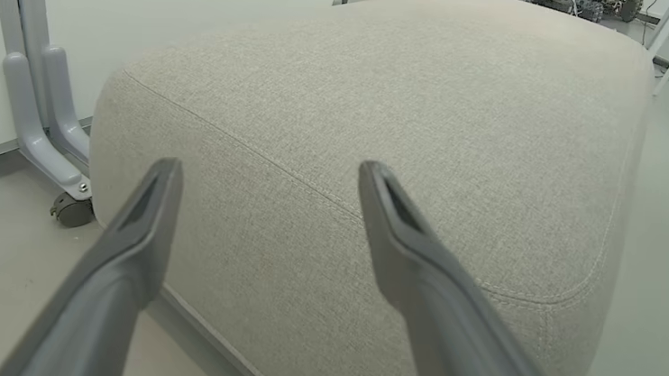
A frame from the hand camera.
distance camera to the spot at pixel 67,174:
66.2 cm
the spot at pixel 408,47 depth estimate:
58.2 cm
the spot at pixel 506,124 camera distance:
46.0 cm
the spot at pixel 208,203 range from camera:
39.5 cm
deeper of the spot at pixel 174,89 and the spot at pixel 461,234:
The spot at pixel 174,89
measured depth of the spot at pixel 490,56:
62.6 cm
